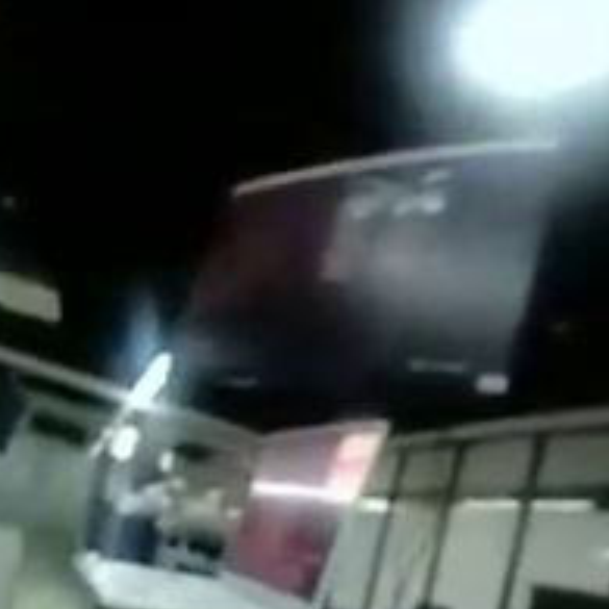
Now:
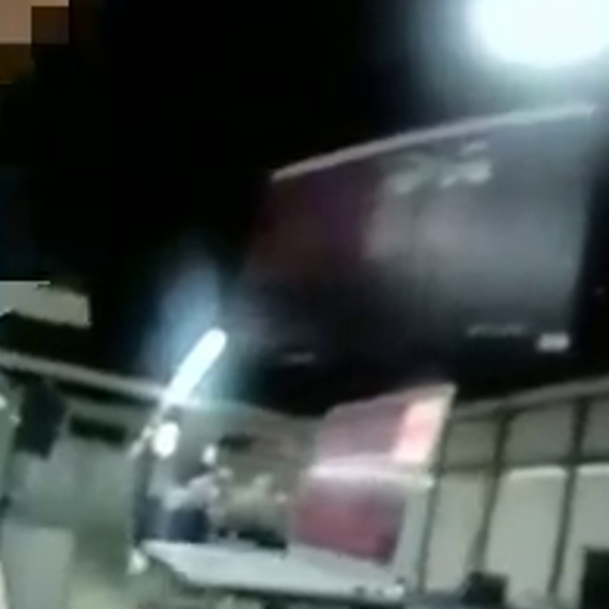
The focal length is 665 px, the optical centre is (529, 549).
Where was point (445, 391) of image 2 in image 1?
[379, 427]
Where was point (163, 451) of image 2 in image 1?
[121, 454]
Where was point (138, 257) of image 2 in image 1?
[109, 262]
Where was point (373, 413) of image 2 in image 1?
[312, 442]
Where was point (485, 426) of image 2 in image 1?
[441, 454]
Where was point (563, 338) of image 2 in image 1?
[502, 380]
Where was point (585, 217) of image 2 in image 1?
[537, 255]
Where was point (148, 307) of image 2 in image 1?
[117, 309]
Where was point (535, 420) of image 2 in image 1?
[491, 451]
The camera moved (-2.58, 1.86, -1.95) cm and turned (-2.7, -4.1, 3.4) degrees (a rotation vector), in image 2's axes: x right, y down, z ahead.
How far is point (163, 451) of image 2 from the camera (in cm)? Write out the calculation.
Match in image 1: (121, 454)
Lens distortion: too large to triangulate
Estimated depth ~ 446.3 cm
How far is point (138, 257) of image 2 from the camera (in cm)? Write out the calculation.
Match in image 1: (109, 262)
Lens distortion: too large to triangulate
Estimated depth ~ 350.1 cm
